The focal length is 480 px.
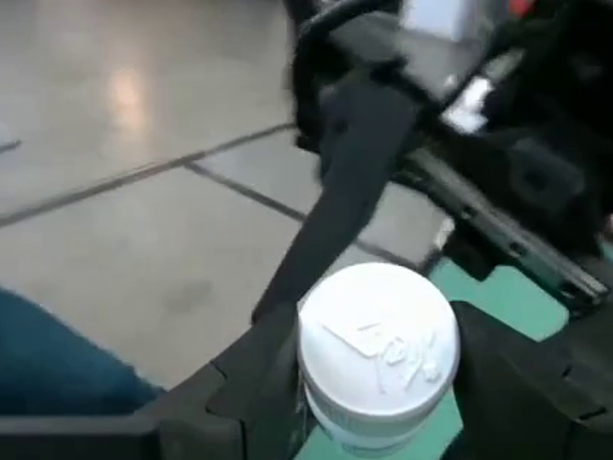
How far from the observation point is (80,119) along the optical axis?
8.930 feet

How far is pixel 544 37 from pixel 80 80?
11.767 ft

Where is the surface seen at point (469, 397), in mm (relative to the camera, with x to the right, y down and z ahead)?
(31, 31, 87)

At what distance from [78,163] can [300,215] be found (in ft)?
3.55

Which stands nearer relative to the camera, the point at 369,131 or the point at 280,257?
the point at 369,131

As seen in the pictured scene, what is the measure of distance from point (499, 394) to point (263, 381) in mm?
39

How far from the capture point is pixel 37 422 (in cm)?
3.5

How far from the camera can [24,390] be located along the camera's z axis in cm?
59.1

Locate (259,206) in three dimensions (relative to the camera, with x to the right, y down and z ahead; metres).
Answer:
(-0.218, -0.109, 2.243)

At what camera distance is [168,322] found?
5.055 ft

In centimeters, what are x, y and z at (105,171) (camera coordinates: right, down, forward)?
(-95.0, -27.7, 228.1)

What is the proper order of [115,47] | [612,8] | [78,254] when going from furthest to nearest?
[115,47], [78,254], [612,8]

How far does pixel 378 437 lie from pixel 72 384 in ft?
2.15

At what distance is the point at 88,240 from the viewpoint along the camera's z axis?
72.05 inches

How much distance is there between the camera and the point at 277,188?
7.928ft

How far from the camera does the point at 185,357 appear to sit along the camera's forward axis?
1433 millimetres

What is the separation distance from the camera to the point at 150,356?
141.9 centimetres

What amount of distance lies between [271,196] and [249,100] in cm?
134.6

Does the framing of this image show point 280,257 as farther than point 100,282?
Yes

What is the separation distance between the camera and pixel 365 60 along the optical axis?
0.480 ft

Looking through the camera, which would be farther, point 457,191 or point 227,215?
point 227,215

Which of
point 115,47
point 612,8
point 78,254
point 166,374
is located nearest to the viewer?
point 612,8

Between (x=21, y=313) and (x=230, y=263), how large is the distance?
1.20 meters
